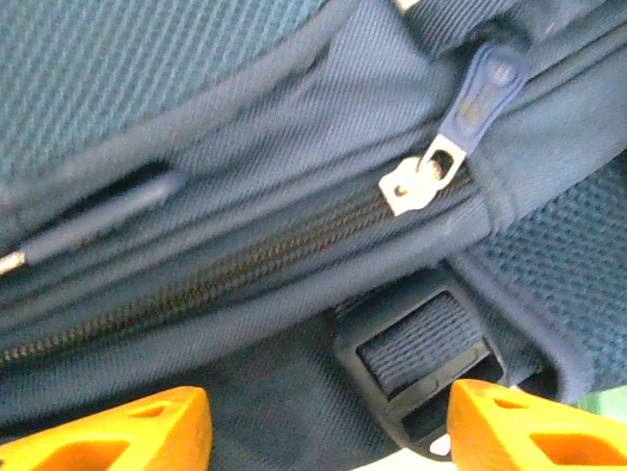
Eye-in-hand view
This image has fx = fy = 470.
The distance between the lens and the strap buckle @ (422,356) is 0.106 m.
The spot at pixel (204,269) lies at a distance from the strap buckle @ (422,356) of about 0.052 m.
The distance of the spot at pixel (309,86) from the spot at pixel (109,422) is about 0.072 m.
